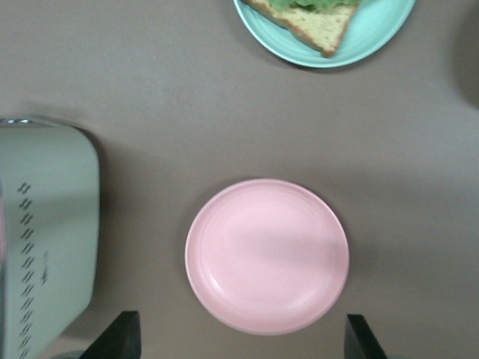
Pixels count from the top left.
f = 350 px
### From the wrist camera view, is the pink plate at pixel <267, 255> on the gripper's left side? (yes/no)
no

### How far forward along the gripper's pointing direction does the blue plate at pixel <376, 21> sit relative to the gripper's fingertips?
Around 23.1 centimetres to go.

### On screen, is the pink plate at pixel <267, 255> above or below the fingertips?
In the picture, the pink plate at pixel <267, 255> is above the fingertips.

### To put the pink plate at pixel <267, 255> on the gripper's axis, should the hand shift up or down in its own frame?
In the gripper's own frame, the vertical direction toward the pink plate at pixel <267, 255> is down.

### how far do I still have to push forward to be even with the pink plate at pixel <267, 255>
That'd be 27.7 centimetres.

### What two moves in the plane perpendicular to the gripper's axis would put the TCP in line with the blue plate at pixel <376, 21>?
Aligning the claw with the blue plate at pixel <376, 21> in the end effector's frame takes 13.1 centimetres right and 23.9 centimetres up.

